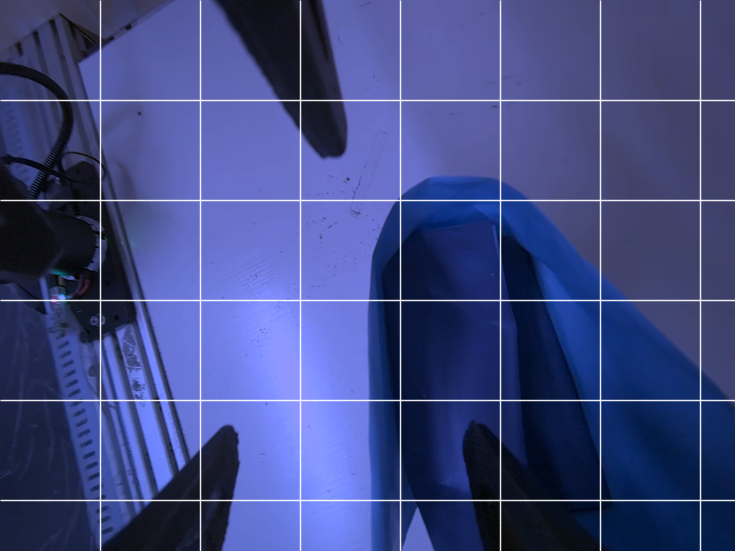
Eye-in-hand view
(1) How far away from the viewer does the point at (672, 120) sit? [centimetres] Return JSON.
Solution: {"value_cm": 29.7}
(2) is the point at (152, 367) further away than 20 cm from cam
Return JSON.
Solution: {"value": true}
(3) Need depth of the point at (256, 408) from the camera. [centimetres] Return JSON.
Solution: {"value_cm": 31.3}
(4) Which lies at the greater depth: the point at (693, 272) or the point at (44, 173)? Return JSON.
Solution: {"value": "point at (44, 173)"}
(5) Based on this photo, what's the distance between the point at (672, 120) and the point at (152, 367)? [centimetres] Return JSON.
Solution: {"value_cm": 56.5}
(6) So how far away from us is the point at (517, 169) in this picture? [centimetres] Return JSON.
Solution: {"value_cm": 30.6}
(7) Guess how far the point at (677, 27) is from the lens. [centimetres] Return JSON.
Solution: {"value_cm": 30.4}
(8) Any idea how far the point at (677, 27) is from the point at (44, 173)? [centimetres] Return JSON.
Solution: {"value_cm": 69.5}
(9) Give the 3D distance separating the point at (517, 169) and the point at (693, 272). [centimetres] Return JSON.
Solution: {"value_cm": 16.4}
